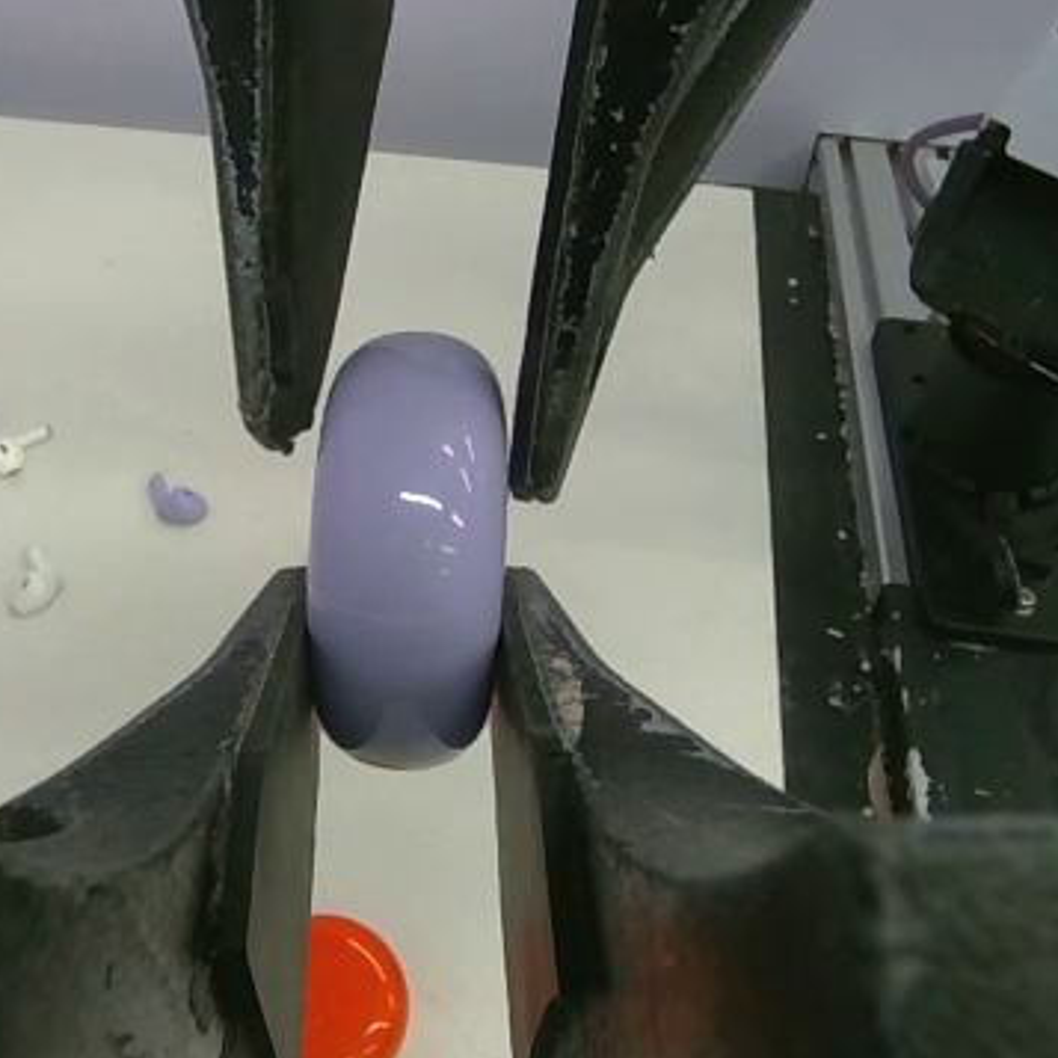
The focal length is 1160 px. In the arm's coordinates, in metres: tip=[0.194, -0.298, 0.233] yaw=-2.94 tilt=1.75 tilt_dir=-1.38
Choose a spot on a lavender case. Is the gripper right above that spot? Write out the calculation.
Lavender case: pixel (407, 475)
Spot straight below the gripper: (405, 591)
Offset right in the image ≈ 0.001 m
Offset up in the image ≈ -0.015 m (as if seen from straight overhead; perspective puts the point's pixel above the landing spot)
Image right, in the arm's axes = (cos(yaw), sin(yaw)) = (cos(-2.94), sin(-2.94)) = (-0.980, -0.200)
Image up, in the arm's axes = (-sin(yaw), cos(yaw)) = (0.200, -0.980)
Move = offset right × image right + offset up × image up = 0.001 × (-0.980, -0.200) + (-0.015) × (0.200, -0.980) = (-0.004, 0.014) m
Goal = tip + move = (0.194, -0.298) + (-0.004, 0.014) = (0.190, -0.284) m
Length of the move = √((-0.004)² + 0.014²) = 0.015 m
Lined up (within 0.02 m)? 0.015 < 0.02, so yes
